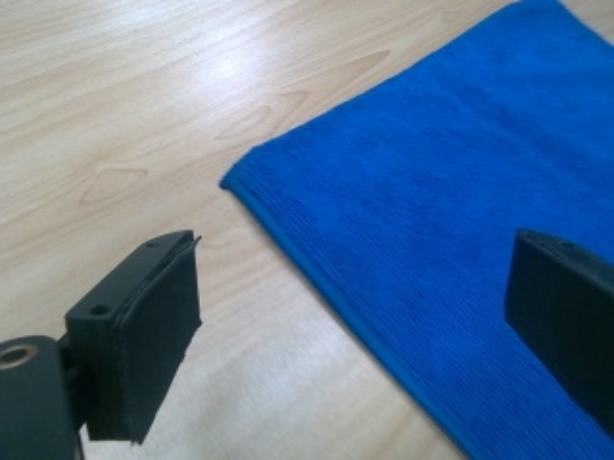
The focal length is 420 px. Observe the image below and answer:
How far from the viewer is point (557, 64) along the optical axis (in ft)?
0.91

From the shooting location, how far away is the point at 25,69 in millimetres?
219

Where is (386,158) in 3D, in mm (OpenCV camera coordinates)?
(40, -37, 212)

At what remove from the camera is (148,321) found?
7.4 cm

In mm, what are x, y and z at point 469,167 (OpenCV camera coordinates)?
(84, -32, 215)

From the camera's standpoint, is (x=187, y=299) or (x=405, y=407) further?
(x=405, y=407)

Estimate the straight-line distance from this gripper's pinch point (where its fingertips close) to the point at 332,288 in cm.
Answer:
5.8

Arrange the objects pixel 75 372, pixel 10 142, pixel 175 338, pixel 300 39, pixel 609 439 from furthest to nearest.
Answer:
pixel 300 39 → pixel 10 142 → pixel 609 439 → pixel 175 338 → pixel 75 372

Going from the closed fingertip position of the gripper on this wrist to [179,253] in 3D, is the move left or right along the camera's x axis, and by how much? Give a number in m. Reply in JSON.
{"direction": "left", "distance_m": 0.037}

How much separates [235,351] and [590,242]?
17.2cm

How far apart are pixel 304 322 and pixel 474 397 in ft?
0.22

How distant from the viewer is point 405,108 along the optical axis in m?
0.23

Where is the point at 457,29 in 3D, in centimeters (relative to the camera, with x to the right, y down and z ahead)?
(10.7, -14.3, 29.4)

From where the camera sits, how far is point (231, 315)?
0.16m

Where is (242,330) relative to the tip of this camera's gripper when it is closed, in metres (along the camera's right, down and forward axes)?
(-0.034, 0.030, 0.043)

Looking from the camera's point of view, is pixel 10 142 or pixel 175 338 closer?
pixel 175 338

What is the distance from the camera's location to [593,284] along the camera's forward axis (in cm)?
7.2

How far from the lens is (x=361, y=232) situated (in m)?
0.18

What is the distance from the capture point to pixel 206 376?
14.6cm

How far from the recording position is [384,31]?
281mm

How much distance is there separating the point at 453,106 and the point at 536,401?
6.38 inches

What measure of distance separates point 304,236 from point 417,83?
5.20 inches

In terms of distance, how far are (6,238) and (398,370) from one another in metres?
0.16

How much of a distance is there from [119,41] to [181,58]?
0.04 meters

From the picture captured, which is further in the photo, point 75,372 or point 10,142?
point 10,142

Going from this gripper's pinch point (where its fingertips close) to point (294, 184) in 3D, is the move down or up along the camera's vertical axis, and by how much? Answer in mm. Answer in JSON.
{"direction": "up", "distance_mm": 28}

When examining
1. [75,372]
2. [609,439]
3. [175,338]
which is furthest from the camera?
[609,439]
